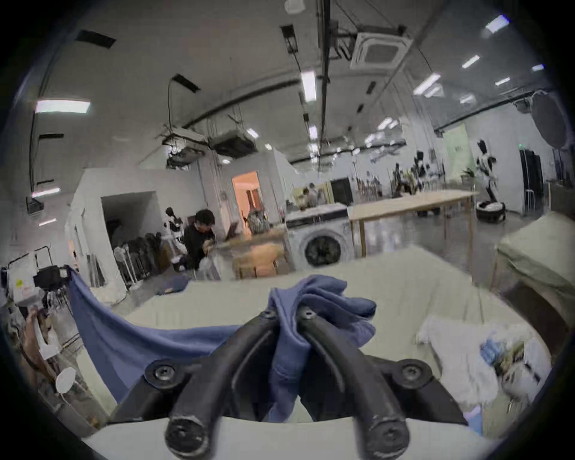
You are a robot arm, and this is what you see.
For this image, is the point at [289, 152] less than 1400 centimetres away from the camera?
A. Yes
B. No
A. Yes
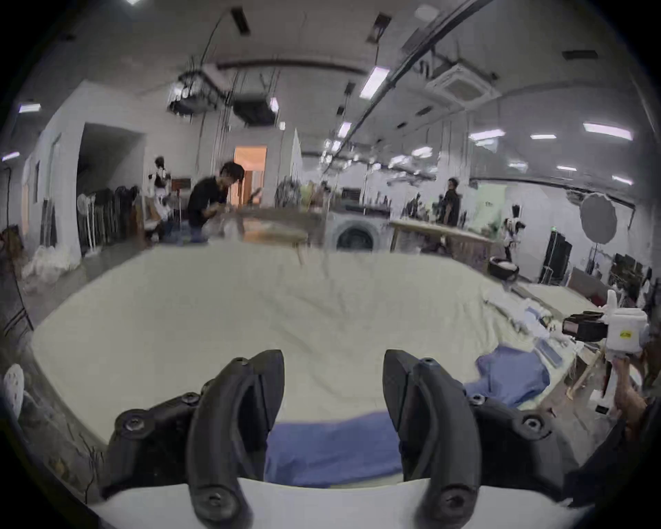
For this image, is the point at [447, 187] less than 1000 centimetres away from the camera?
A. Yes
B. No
A. Yes
